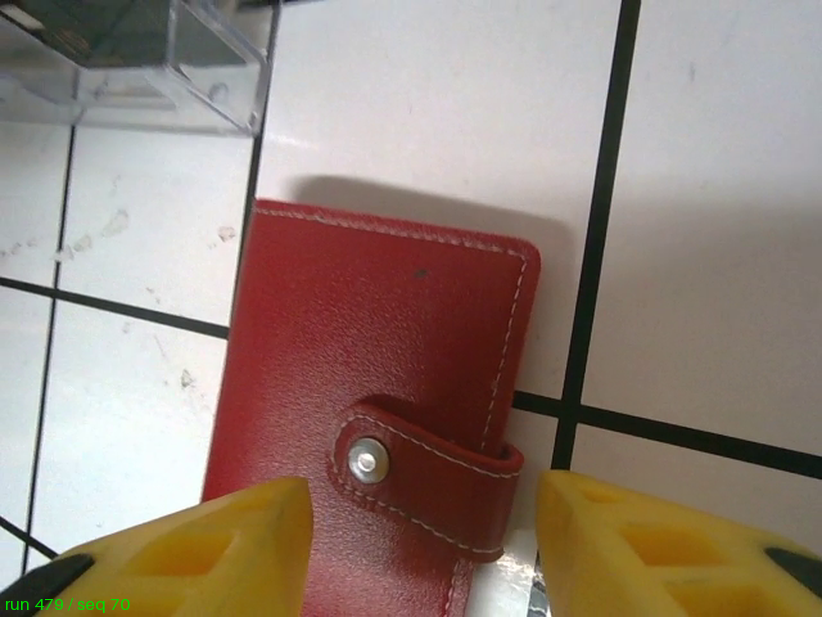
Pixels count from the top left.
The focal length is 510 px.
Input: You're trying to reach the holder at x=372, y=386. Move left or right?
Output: left
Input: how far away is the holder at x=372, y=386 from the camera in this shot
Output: ~110mm
